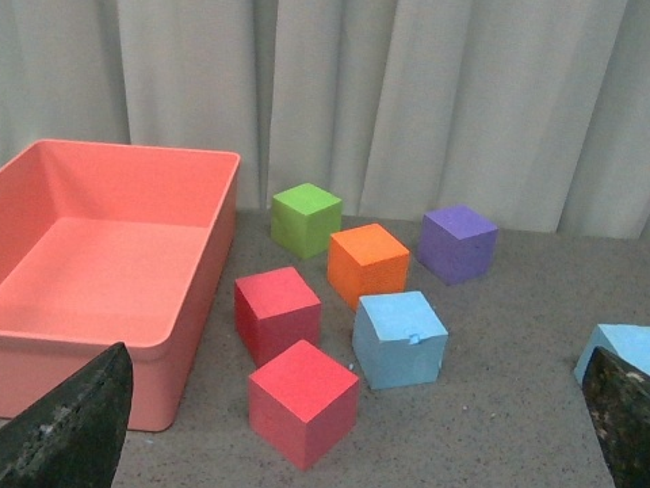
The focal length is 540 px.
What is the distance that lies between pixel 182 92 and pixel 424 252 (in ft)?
1.151

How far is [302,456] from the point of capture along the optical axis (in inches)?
14.93

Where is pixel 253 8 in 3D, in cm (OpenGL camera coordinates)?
(-8.1, 26.8, -62.3)

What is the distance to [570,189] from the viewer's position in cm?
72.2

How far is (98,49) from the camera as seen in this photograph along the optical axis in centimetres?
65.0

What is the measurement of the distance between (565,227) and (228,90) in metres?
0.482

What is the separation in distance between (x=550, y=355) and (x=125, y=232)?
0.495 meters

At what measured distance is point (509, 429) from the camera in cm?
44.0

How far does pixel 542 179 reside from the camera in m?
0.689

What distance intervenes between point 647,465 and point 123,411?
0.086 m

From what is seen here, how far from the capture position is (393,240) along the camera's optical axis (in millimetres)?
559

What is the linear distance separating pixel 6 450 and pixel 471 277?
594 millimetres

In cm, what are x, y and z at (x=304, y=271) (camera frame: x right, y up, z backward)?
(-2.4, -3.2, -61.5)

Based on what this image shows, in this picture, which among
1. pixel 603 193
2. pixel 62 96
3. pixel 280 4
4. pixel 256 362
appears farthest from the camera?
pixel 603 193

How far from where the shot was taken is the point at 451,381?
48.2 centimetres

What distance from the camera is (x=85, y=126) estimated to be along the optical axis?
2.262 ft

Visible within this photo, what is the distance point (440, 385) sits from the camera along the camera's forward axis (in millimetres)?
477

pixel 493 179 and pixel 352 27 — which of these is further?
pixel 493 179

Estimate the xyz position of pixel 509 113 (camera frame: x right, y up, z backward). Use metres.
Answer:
(0.218, 0.154, -0.651)

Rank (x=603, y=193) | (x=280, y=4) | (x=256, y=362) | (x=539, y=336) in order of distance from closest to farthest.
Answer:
(x=256, y=362) → (x=539, y=336) → (x=280, y=4) → (x=603, y=193)

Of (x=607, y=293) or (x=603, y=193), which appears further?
(x=603, y=193)

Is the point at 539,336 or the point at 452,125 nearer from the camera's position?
the point at 539,336

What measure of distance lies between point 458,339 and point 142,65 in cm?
47.8
